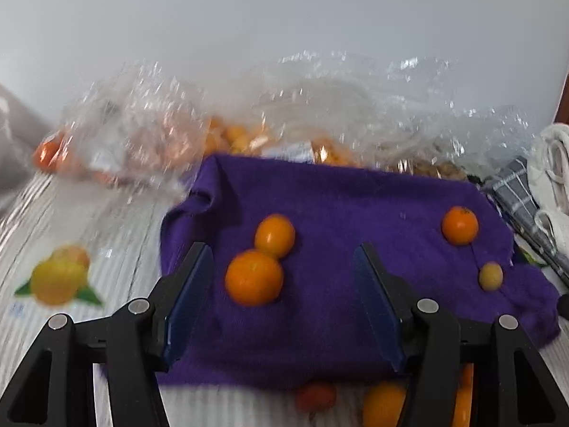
Suppose a pointer is wrongly resting on the small round yellow-brown fruit at (x=490, y=276) instead of the orange at (x=254, y=276). To fix it, should it slide right or left in the picture? left
Which side of the small round yellow-brown fruit at (x=490, y=276), right or left in the camera view, faces away from the orange at (x=254, y=276)? right
